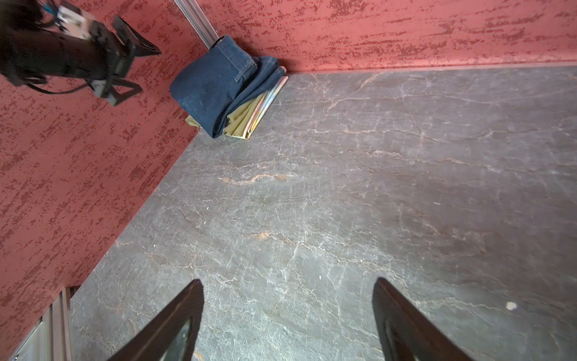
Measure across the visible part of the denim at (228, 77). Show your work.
True span ~ 20.6 cm
Edges: (189, 113), (251, 57)
Span in the image = sqrt((251 - 189)**2 + (113 - 57)**2) = 84 px
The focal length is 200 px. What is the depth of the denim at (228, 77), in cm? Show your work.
Depth = focal length * true span / span in the image = 200 * 20.6 / 84 = 49.0 cm
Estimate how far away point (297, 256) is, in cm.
28.0
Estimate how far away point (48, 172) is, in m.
0.439
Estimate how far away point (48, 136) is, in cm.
42.6
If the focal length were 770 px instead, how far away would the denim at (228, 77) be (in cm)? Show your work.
Depth = focal length * true span / span in the image = 770 * 20.6 / 84 = 188.8 cm
